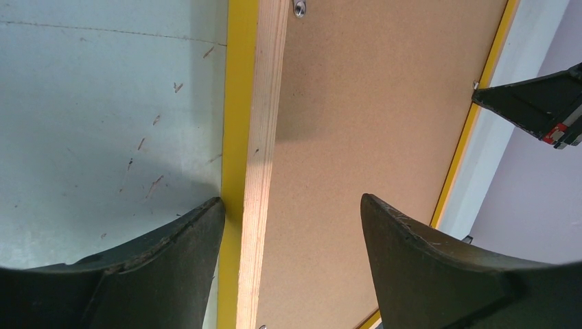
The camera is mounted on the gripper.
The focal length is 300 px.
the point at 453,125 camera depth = 13.4 inches
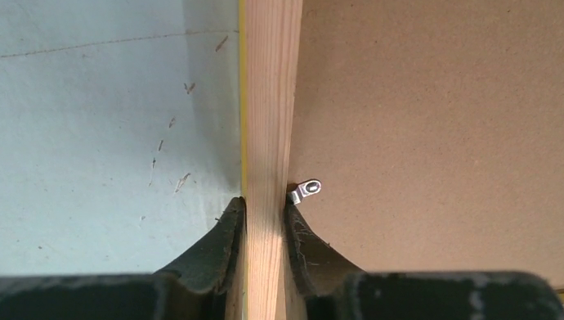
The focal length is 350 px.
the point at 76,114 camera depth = 4.7 inches
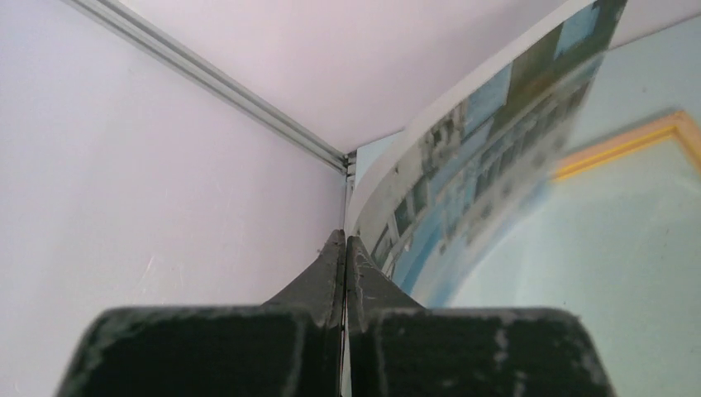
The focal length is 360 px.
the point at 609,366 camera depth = 15.4 inches
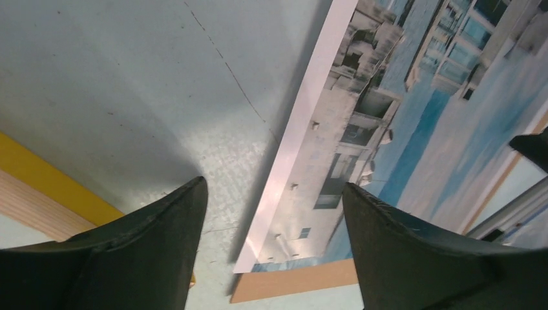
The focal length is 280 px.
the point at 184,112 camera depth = 4.9 inches
